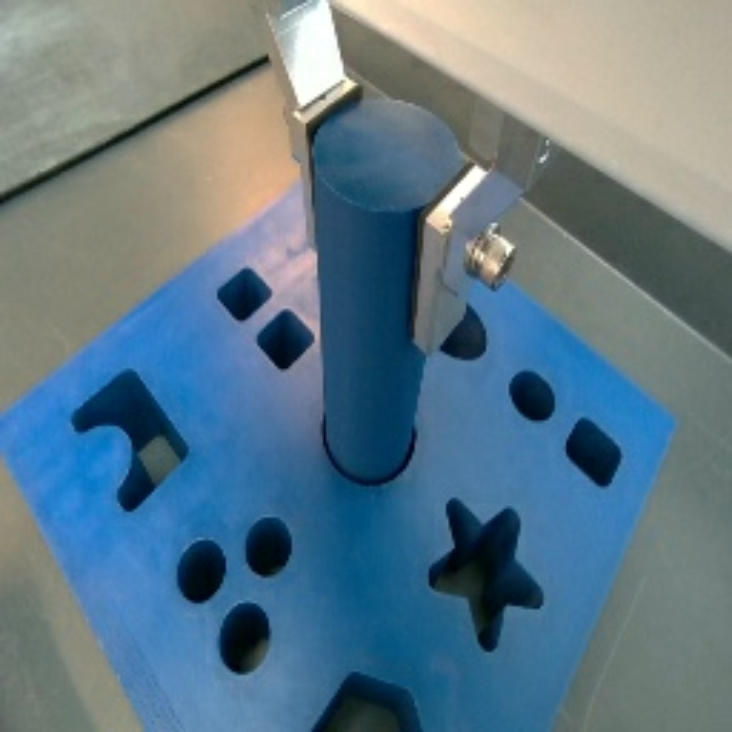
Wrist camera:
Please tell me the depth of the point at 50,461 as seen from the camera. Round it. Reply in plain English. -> From the viewpoint of this photo, the point at 50,461 is 0.19 meters away.
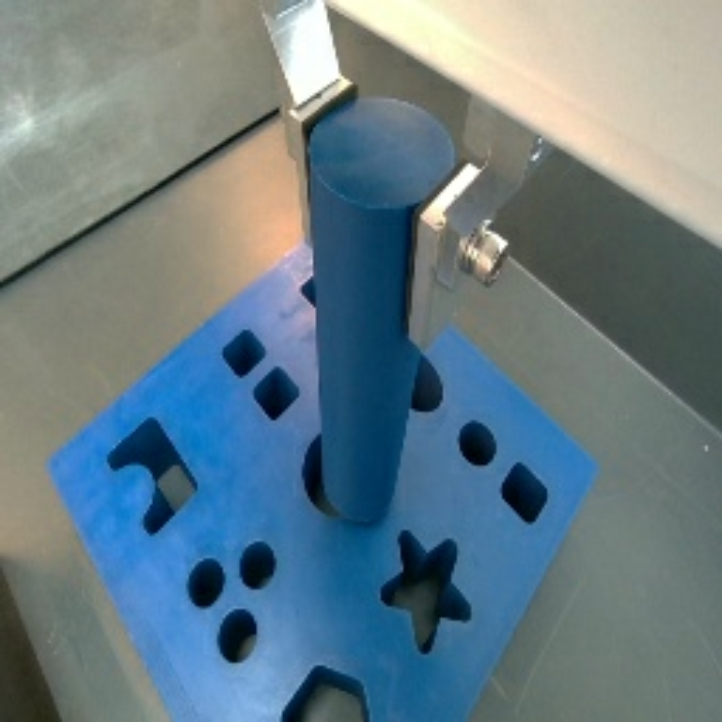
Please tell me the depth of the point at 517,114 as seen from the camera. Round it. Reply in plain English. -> From the viewpoint of this photo, the point at 517,114 is 0.08 meters away.
